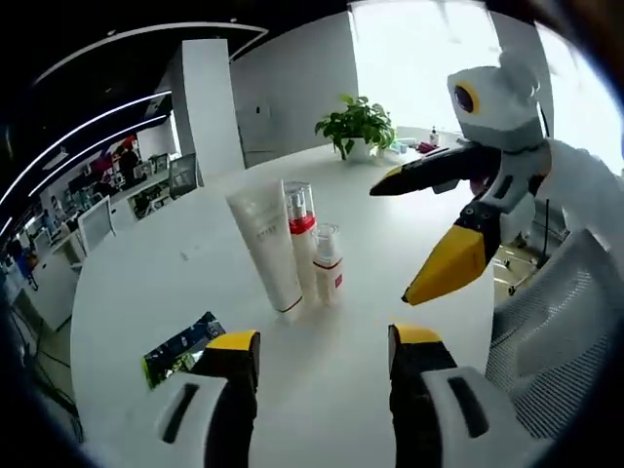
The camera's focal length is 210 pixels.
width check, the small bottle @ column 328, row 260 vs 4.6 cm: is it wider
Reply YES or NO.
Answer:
NO
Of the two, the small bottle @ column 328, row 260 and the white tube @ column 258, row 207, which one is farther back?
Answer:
The small bottle
